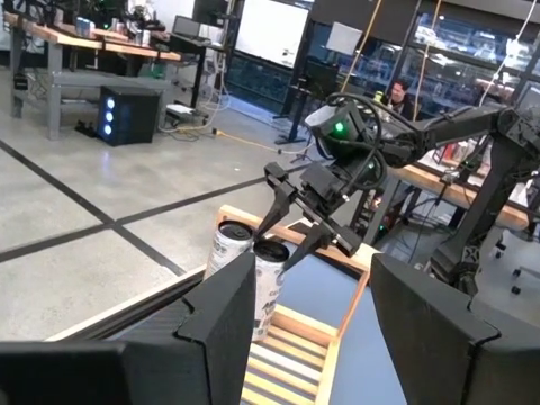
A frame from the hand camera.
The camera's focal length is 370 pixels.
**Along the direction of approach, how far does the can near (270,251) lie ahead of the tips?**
0.373 m

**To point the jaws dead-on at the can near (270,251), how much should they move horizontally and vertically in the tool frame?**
left by 0.026 m, then down by 0.185 m

